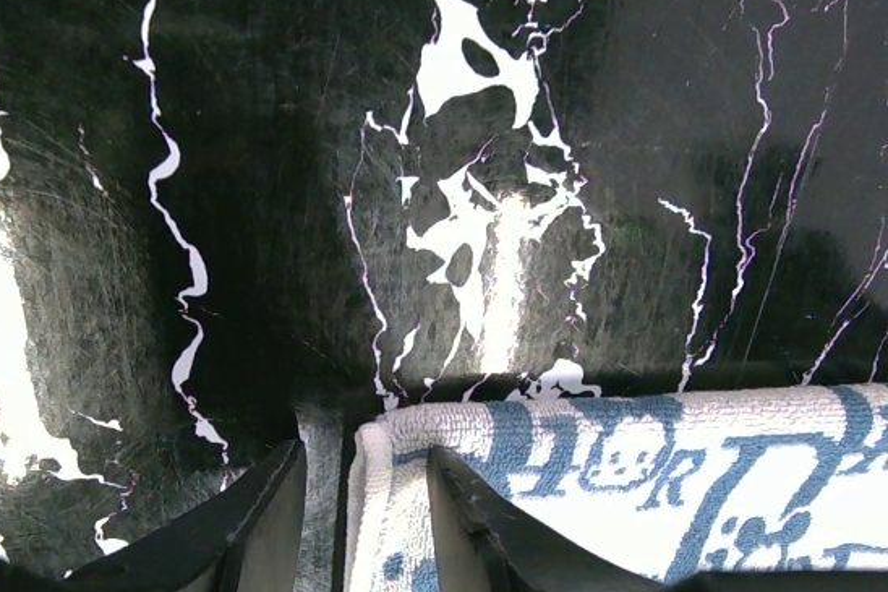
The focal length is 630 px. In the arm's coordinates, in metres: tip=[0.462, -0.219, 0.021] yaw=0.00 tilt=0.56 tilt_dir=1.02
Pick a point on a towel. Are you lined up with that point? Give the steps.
Towel: at (673, 485)
Going straight down, the gripper lands at: (363, 459)
Offset right in the picture ≈ 0.090 m
Offset up in the picture ≈ -0.020 m
Picture right, in the arm's axes = (cos(yaw), sin(yaw)) = (cos(0.00), sin(0.00)) = (1.000, 0.000)
Picture up, in the arm's axes = (-sin(yaw), cos(yaw)) = (0.000, 1.000)
Move = offset right × picture right + offset up × picture up = 0.090 × (1.000, 0.000) + (-0.020) × (0.000, 1.000) = (0.090, -0.020) m
New position = tip + move = (0.462, -0.219) + (0.090, -0.020) = (0.552, -0.239) m
Distance to move = √(0.090² + (-0.020)²) = 0.092 m
Lined up (within 0.02 m)? 0.092 ≥ 0.02, so no
